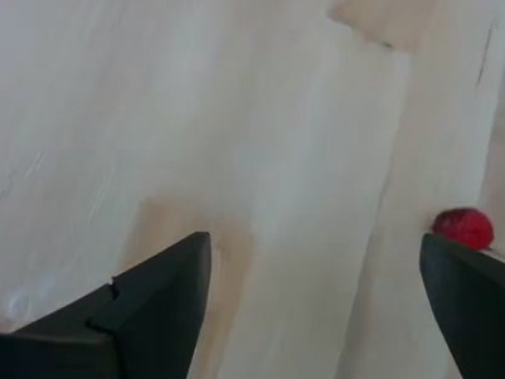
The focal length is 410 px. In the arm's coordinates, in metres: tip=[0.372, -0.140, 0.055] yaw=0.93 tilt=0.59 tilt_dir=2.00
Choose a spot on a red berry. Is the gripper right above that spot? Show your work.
Red berry: at (462, 224)
Going straight down, the gripper lands at: (270, 249)
Offset right in the picture: about 0.073 m
Offset up in the picture: about 0.009 m
Picture right, in the arm's axes = (cos(yaw), sin(yaw)) = (cos(0.93), sin(0.93)) = (0.598, 0.802)
Picture up, in the arm's axes = (-sin(yaw), cos(yaw)) = (-0.802, 0.598)
Move = offset right * picture right + offset up * picture up = 0.073 * (0.598, 0.802) + 0.009 * (-0.802, 0.598) = (0.036, 0.064) m
New position = tip + move = (0.372, -0.140) + (0.036, 0.064) = (0.408, -0.076) m
Length of the move = sqrt(0.036^2 + 0.064^2) = 0.073 m
Lined up (within 0.02 m)? 0.073 >= 0.02, so no
